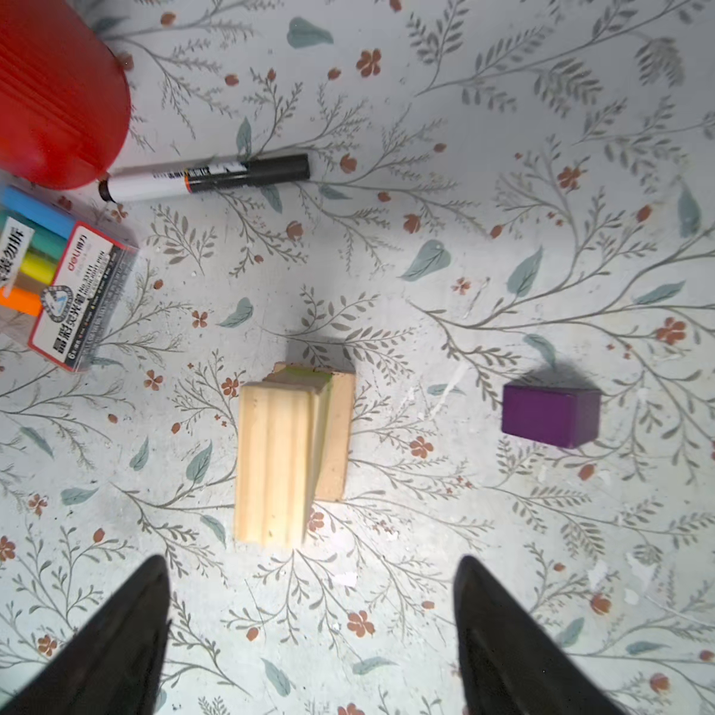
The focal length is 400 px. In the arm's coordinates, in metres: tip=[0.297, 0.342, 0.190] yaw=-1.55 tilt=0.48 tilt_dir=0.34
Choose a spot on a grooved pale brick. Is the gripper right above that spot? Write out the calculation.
Grooved pale brick: at (279, 451)
Where the gripper would land: (349, 433)
Offset right in the picture ≈ -0.022 m
Offset up in the picture ≈ 0.011 m, after correcting for the viewing angle (in raw pixels, the point is below the landing spot)
Picture right, in the arm's axes = (cos(yaw), sin(yaw)) = (cos(-1.55), sin(-1.55)) = (0.021, -1.000)
Picture up, in the arm's axes = (-sin(yaw), cos(yaw)) = (1.000, 0.021)
Move = offset right × picture right + offset up × picture up = -0.022 × (0.021, -1.000) + 0.011 × (1.000, 0.021) = (0.011, 0.022) m
New position = tip + move = (0.297, 0.342) + (0.011, 0.022) = (0.308, 0.364) m
Length of the move = √(0.011² + 0.022²) = 0.025 m
Lined up (within 0.02 m)? 0.025 ≥ 0.02, so no
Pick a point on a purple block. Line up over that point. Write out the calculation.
Purple block: at (552, 413)
Where the gripper would land: (349, 433)
Offset right in the picture ≈ 0.118 m
Offset up in the picture ≈ 0.013 m
Picture right, in the arm's axes = (cos(yaw), sin(yaw)) = (cos(-1.55), sin(-1.55)) = (0.021, -1.000)
Picture up, in the arm's axes = (-sin(yaw), cos(yaw)) = (1.000, 0.021)
Move = offset right × picture right + offset up × picture up = 0.118 × (0.021, -1.000) + 0.013 × (1.000, 0.021) = (0.015, -0.118) m
New position = tip + move = (0.297, 0.342) + (0.015, -0.118) = (0.312, 0.224) m
Length of the move = √(0.015² + (-0.118)²) = 0.119 m
Lined up already (within 0.02 m)? 0.119 ≥ 0.02, so no
